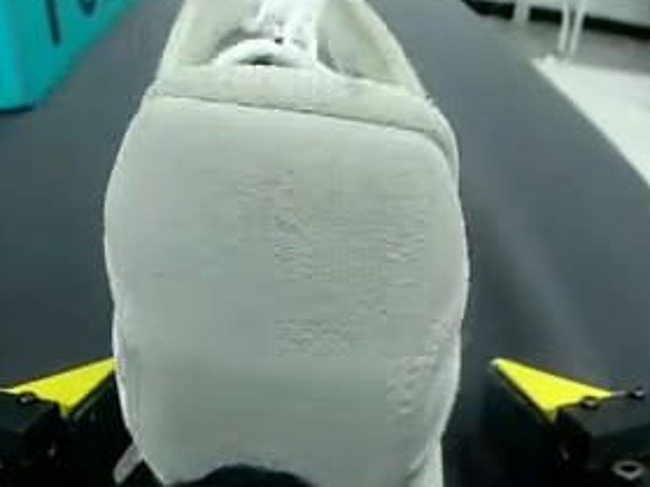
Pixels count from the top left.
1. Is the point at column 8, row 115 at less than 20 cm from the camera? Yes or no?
no
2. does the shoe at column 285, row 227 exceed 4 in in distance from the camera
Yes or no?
no
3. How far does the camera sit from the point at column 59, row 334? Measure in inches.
6.4 in
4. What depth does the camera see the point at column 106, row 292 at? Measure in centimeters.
18.0 cm
